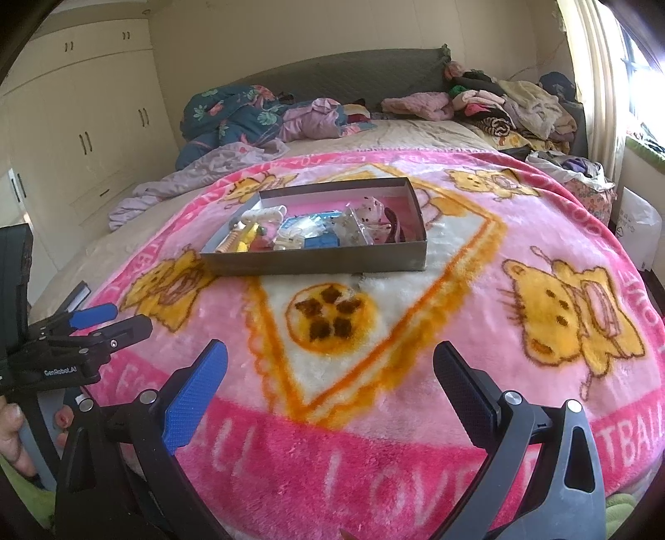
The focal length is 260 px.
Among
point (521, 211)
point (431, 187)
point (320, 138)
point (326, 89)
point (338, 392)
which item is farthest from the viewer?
point (326, 89)

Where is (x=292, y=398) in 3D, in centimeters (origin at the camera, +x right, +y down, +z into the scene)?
(-3.2, 10.6, 19.5)

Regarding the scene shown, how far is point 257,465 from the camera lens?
0.152 meters

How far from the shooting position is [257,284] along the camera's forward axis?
31.6cm

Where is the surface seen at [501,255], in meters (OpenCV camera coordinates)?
(0.218, -0.023, 0.273)

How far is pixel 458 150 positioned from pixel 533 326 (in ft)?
2.287

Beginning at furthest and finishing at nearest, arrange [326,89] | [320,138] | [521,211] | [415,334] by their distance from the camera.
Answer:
[326,89], [320,138], [521,211], [415,334]

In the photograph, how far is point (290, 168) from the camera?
717mm

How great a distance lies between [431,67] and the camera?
136.7 cm

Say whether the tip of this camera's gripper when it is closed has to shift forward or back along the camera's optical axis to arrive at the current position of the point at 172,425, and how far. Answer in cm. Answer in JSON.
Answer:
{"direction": "back", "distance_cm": 7.2}

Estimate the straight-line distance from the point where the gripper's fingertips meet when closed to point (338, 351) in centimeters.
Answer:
10.2

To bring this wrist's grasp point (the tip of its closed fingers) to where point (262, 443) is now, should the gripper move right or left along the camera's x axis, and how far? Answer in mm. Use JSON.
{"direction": "left", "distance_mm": 56}

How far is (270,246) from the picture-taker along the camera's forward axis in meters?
0.365

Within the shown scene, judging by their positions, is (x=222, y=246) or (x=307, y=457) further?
(x=222, y=246)

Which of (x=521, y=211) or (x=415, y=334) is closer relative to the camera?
(x=415, y=334)

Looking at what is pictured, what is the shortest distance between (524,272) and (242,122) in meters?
1.422

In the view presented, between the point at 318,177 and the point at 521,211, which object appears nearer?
the point at 521,211

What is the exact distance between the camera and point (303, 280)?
1.006 feet

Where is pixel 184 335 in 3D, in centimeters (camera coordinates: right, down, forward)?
(-17.5, 7.6, 26.6)

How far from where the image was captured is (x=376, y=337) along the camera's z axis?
0.228 m

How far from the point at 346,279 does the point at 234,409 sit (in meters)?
0.184

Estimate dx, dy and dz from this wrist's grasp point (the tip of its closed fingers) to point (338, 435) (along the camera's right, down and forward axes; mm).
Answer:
(5, 85, 35)

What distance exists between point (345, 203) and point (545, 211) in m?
0.385

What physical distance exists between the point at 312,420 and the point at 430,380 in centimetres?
10.0

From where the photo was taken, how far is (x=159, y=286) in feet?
1.132

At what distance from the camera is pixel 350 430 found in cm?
16.6

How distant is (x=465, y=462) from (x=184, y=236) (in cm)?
58.4
